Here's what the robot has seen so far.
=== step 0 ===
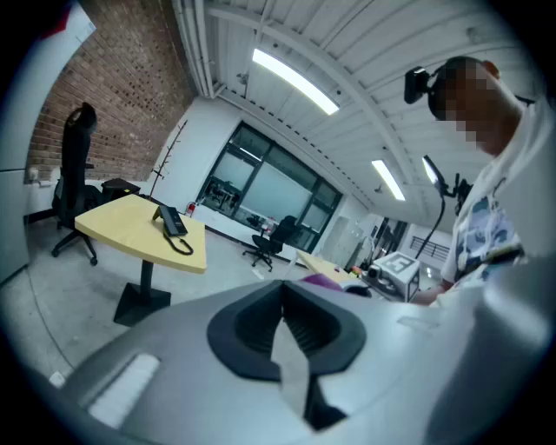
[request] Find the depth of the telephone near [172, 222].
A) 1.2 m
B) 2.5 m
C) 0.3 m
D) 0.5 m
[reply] D
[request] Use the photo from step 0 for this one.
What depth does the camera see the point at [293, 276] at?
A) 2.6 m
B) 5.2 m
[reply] A
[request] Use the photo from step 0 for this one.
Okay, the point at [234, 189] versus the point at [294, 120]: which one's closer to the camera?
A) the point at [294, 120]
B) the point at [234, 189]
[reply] A
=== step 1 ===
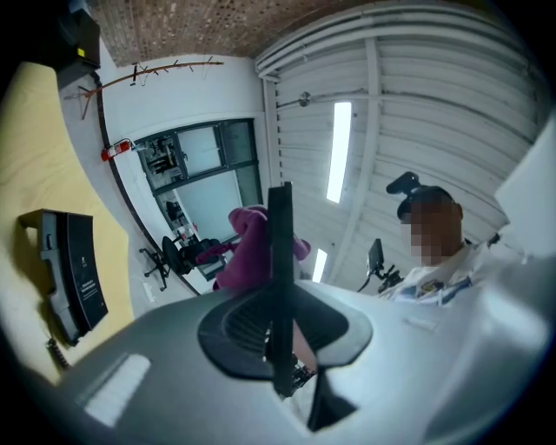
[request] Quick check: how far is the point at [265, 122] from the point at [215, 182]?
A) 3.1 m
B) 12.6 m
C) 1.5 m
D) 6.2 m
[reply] C
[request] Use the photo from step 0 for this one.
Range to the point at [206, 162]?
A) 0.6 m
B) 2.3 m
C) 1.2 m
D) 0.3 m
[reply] B
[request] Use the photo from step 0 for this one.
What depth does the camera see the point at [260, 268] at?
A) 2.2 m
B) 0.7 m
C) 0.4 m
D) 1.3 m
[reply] A
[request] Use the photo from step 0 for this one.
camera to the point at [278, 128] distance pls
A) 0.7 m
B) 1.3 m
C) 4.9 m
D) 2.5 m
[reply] D
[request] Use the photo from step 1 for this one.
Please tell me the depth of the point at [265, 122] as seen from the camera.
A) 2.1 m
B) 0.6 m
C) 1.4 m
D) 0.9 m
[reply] A
